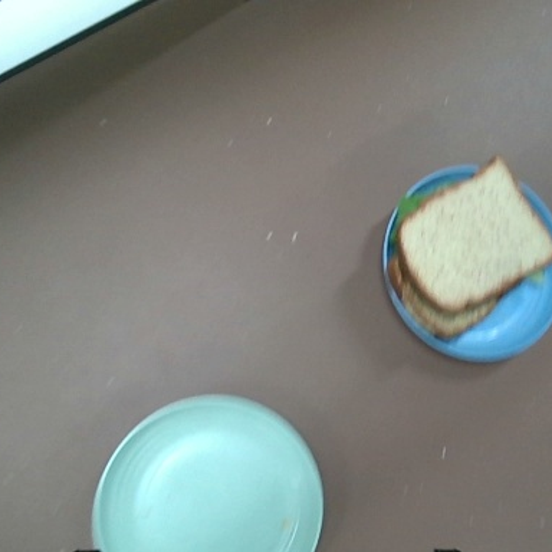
The true width of the sandwich is 0.151 m.
The segment joining the sandwich @ (x=473, y=247) and the blue plate @ (x=534, y=327) has a length of 0.118 m.
The z-distance from the camera to the sandwich is 0.528 m.
